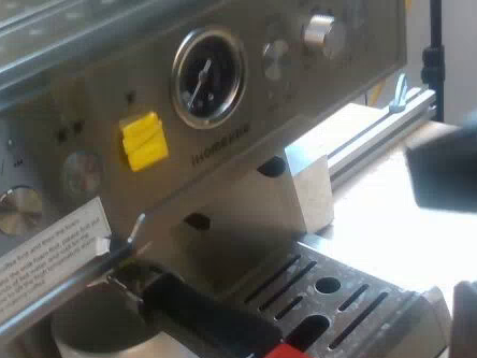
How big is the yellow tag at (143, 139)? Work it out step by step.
Physical size ≈ 2.1 cm
Opposite edges: (136, 118), (152, 164)
Apparent size = √((152 - 136)² + (164 - 118)²) = 49 px
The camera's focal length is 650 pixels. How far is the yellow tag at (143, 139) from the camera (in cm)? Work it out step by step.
Depth = focal length × physical size / apparent size = 650 × 2.1 / 49 = 27.9 cm
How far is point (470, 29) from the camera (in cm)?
134.8
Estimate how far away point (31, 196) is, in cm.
24.1
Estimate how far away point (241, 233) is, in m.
0.498
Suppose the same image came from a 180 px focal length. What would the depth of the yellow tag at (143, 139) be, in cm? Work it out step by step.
Depth = focal length × physical size / apparent size = 180 × 2.1 / 49 = 7.7 cm
